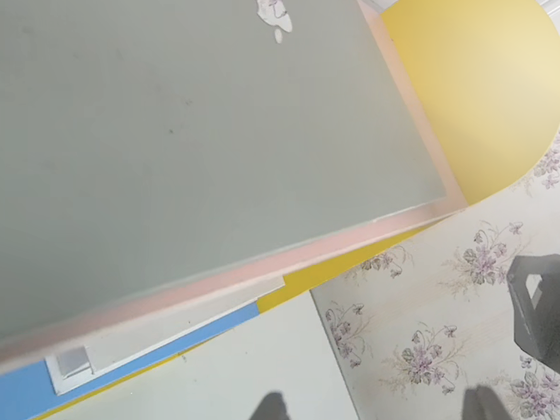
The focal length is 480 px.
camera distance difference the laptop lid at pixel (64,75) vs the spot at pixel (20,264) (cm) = 2.4
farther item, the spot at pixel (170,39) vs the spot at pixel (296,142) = spot at pixel (296,142)
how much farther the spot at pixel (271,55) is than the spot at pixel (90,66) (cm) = 7.5
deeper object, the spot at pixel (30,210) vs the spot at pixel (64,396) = spot at pixel (64,396)
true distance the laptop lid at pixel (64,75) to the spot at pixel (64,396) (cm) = 32.1
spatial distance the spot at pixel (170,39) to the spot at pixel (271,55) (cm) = 5.8
